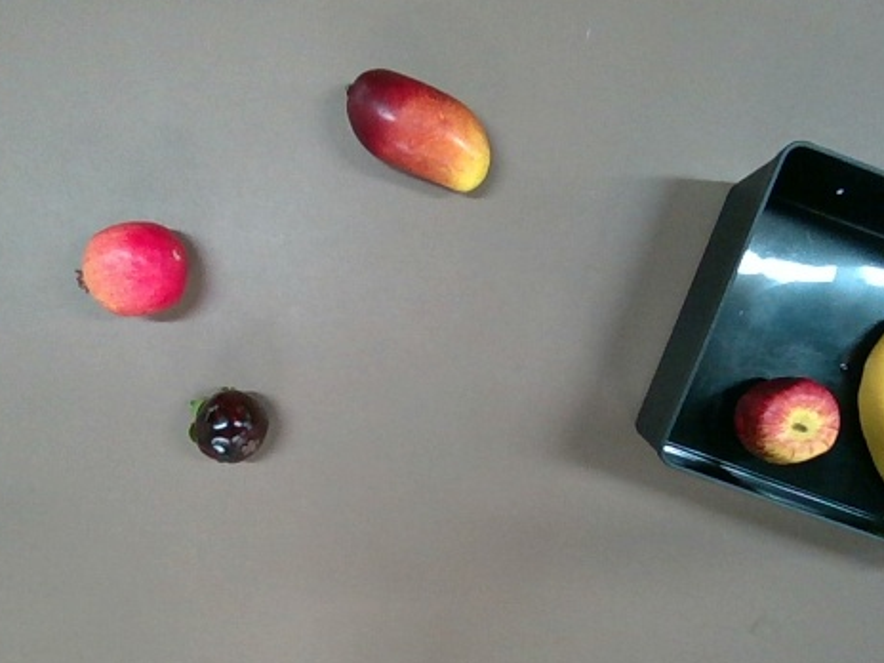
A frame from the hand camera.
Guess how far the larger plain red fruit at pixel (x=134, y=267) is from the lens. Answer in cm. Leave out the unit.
55.8
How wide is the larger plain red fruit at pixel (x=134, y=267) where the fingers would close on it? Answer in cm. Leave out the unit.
7.8
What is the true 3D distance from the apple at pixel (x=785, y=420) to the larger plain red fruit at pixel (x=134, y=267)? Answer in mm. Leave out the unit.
514
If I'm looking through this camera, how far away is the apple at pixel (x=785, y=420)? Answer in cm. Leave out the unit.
56.9
